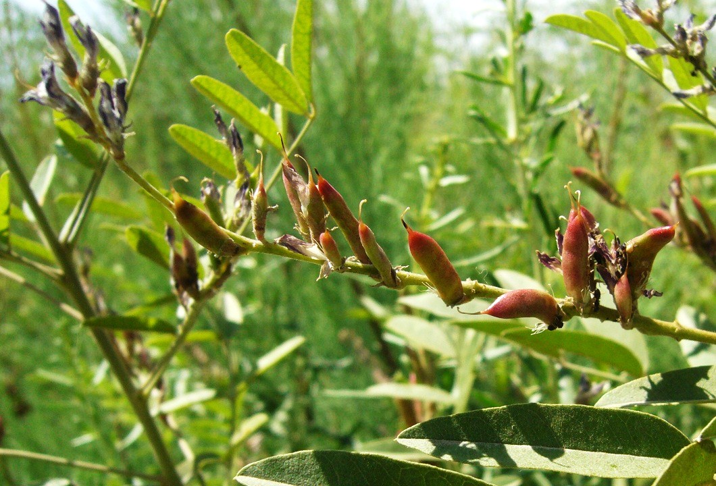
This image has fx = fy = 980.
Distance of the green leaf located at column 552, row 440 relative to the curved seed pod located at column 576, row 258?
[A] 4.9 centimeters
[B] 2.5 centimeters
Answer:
B
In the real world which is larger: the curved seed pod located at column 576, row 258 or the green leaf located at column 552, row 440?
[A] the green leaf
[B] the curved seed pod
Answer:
A
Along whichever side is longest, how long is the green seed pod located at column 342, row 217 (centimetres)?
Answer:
1.5 centimeters
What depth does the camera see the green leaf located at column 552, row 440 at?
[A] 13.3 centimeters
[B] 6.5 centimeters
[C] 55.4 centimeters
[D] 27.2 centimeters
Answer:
A
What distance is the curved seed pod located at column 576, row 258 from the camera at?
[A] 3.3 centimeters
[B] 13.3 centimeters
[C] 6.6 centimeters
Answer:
B
